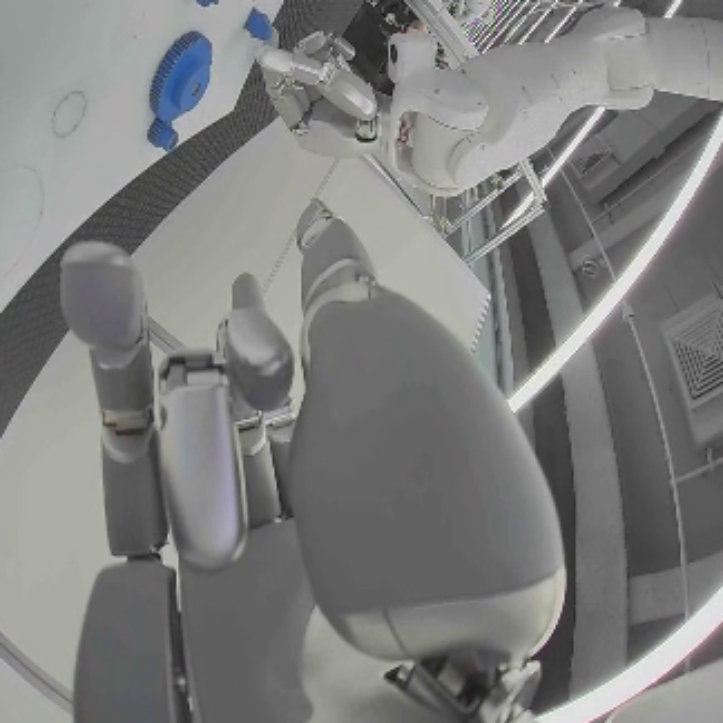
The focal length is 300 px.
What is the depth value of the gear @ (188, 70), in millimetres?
around 156mm
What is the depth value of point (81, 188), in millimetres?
around 138mm
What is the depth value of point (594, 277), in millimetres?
around 2524mm
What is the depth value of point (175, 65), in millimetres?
around 142mm
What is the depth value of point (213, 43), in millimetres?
around 177mm
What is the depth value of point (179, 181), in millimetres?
around 317mm
